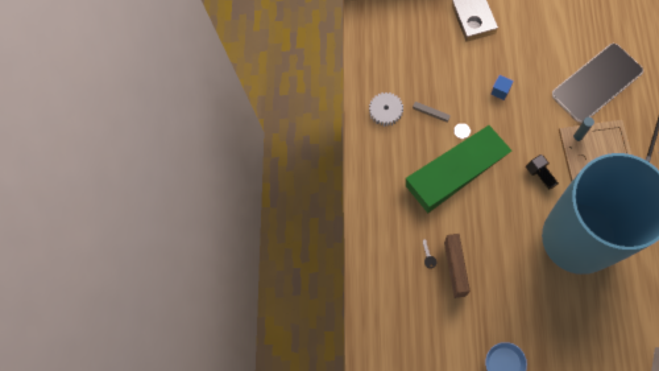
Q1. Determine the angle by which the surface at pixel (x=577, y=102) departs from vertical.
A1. 90°

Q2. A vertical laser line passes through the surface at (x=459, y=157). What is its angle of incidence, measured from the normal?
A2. 12°

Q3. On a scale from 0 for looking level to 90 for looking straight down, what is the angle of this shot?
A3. 69°

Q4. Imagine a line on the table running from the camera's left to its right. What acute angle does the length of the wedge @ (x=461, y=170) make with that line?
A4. 36°

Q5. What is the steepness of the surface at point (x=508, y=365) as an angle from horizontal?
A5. 0°

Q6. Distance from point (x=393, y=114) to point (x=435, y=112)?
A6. 68mm

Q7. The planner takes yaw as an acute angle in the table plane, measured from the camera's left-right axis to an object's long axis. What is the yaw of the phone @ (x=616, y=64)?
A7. 38°

